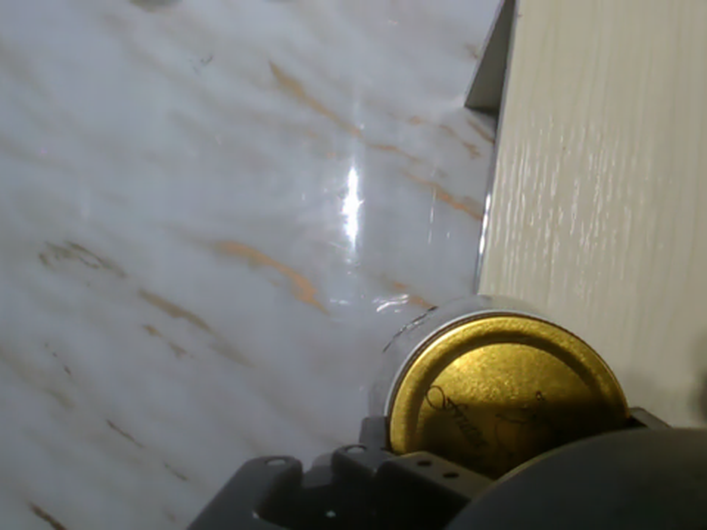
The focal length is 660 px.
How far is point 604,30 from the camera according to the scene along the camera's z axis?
298 mm

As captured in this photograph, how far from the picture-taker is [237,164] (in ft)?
1.860

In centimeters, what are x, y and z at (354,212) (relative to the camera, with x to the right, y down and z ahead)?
(0.1, -4.4, 56.1)

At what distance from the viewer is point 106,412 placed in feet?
1.848

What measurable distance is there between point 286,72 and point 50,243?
243mm

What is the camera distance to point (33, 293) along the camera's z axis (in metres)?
0.570

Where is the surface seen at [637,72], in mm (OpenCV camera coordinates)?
(128, -87, 296)

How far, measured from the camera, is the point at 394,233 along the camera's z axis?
0.559 metres

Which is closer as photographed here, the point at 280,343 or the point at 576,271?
the point at 576,271

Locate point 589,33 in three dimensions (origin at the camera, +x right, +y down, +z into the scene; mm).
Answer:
(107, -105, 298)

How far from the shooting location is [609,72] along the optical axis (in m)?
0.296

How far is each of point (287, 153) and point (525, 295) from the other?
1.052ft

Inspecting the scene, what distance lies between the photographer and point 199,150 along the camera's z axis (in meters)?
0.569

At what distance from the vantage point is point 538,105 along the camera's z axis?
0.974ft

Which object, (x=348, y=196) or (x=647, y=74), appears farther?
(x=348, y=196)

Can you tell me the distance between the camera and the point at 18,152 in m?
0.575

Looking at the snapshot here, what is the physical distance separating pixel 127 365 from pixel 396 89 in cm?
32.3

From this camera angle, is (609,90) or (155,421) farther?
(155,421)

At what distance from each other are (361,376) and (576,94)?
324 millimetres

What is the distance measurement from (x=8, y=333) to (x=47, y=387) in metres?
0.056

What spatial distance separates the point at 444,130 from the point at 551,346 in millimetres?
421
